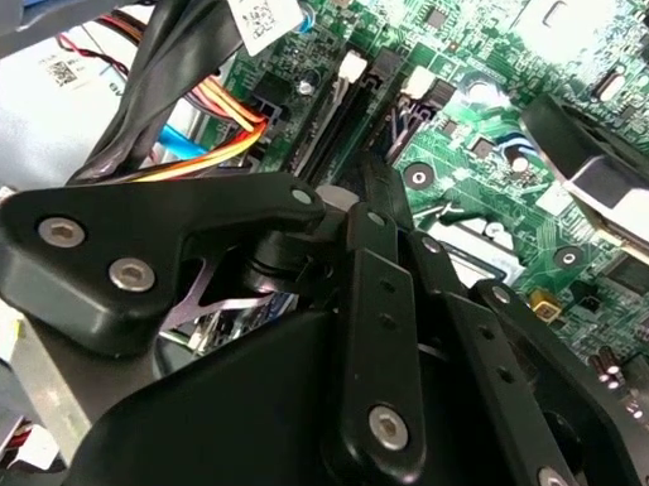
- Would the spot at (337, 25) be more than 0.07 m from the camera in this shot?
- yes
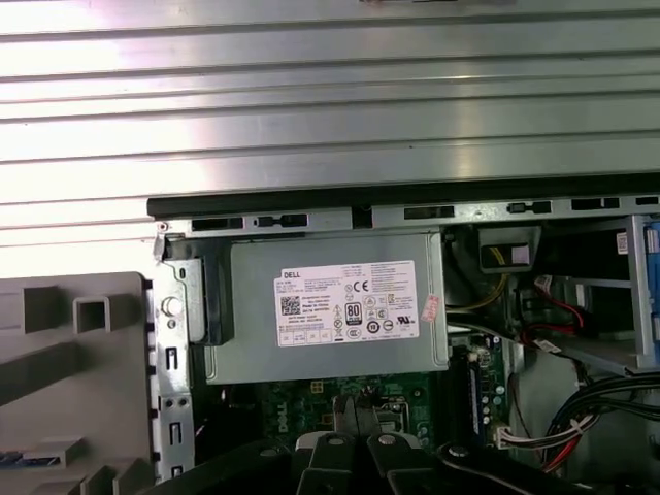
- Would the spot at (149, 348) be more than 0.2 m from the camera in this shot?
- yes
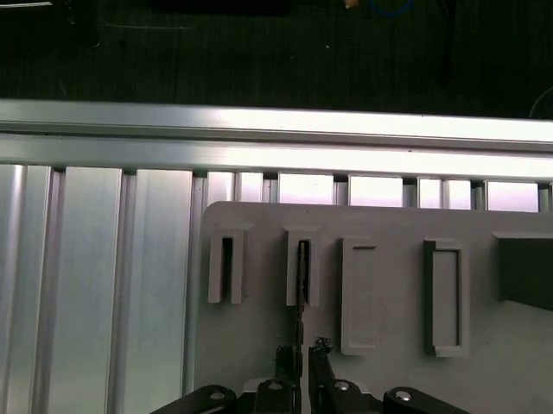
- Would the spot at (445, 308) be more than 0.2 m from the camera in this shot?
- no
